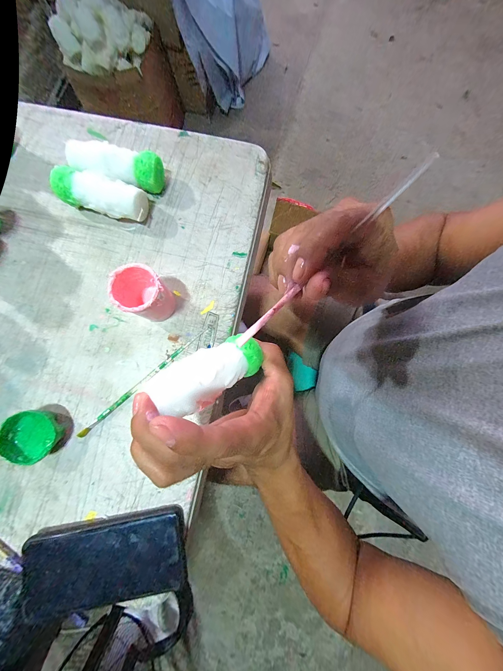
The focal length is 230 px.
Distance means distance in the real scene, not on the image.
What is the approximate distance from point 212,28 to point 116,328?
1.559 m

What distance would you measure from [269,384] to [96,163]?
0.340m

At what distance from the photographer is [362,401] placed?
296mm

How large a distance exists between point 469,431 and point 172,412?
0.224 metres

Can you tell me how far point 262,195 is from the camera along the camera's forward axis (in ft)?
1.053

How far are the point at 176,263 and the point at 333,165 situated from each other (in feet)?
4.260

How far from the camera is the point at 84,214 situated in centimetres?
31.3

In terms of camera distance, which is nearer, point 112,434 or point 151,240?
point 112,434

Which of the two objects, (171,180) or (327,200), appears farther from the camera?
(327,200)

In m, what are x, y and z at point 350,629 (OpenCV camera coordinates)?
(0.108, 0.319, 0.249)

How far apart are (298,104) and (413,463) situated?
181.7 centimetres

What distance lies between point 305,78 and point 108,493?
6.678 feet

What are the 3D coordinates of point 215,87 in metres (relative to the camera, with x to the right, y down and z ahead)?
(-0.179, -1.229, 1.138)

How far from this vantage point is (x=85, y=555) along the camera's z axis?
235 millimetres

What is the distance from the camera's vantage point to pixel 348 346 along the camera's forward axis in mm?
356

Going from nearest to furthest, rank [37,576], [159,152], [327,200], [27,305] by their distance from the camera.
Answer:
[37,576], [27,305], [159,152], [327,200]

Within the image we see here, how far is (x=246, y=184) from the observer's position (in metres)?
0.321

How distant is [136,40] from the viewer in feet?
2.951

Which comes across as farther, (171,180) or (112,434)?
(171,180)

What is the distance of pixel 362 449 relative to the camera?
279 millimetres

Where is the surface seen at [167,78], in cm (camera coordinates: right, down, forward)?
(-38.2, -116.9, 104.4)

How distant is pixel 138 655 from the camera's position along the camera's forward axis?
2.372 ft

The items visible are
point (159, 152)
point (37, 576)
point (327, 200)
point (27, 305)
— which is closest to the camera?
point (37, 576)
